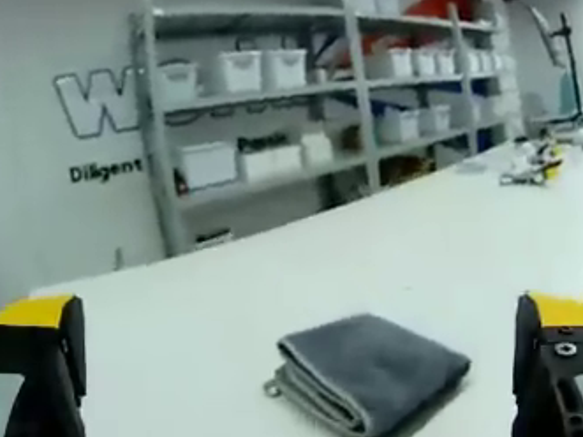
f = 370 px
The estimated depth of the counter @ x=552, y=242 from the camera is 67 cm.
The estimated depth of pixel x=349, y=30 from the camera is 247 cm.
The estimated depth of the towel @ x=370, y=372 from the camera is 39 cm.
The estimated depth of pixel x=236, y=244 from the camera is 109 cm.
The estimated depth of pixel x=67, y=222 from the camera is 226 cm.
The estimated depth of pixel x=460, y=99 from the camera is 357 cm.
